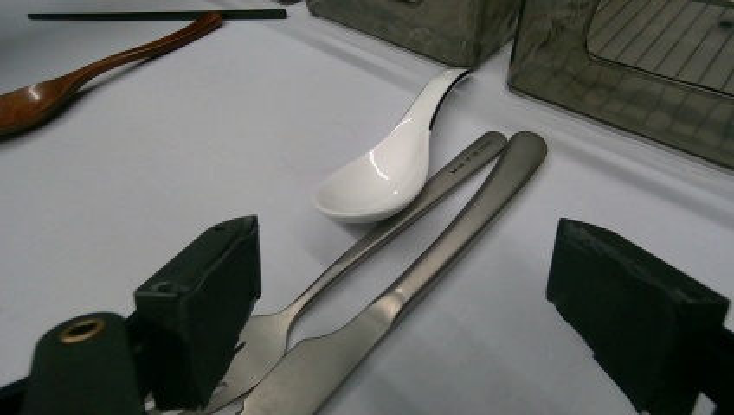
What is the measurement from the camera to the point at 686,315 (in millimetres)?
60

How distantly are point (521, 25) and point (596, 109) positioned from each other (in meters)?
0.054

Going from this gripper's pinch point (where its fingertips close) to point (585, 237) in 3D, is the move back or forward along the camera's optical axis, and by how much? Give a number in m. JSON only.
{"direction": "back", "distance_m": 0.031}

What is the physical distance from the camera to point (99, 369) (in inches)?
2.03

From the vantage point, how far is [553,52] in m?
0.176

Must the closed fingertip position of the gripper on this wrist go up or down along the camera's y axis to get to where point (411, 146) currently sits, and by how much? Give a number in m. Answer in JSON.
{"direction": "up", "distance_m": 0.037}

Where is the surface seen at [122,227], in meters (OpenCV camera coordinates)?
(-0.112, 0.008, 0.171)

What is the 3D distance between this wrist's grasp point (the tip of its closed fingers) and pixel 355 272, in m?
0.039

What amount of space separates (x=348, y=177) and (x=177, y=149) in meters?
0.101

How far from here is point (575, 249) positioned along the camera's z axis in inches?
3.28

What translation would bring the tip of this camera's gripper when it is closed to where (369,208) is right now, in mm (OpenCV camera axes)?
(-8, -8, 39)

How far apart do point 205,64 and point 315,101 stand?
0.319 ft

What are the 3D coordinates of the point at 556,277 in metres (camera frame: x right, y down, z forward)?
(0.046, 0.017, 0.091)

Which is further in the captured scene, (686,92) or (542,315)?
(686,92)

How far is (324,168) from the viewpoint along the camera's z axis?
182 millimetres

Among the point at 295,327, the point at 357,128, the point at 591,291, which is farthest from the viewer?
the point at 357,128

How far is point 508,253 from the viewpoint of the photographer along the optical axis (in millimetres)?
144

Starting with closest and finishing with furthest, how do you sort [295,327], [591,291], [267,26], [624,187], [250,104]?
[591,291]
[295,327]
[624,187]
[250,104]
[267,26]

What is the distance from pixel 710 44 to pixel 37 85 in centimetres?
40.0

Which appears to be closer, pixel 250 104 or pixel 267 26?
pixel 250 104

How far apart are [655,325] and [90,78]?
12.22 inches

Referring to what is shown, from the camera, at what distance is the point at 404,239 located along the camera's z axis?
15.2 centimetres

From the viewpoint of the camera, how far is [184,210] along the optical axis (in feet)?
0.572

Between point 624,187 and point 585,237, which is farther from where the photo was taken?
point 624,187

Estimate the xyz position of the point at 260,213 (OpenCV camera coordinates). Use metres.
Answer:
(-0.047, 0.002, 0.168)

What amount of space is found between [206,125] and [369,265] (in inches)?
5.25

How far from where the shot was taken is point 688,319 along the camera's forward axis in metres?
0.061
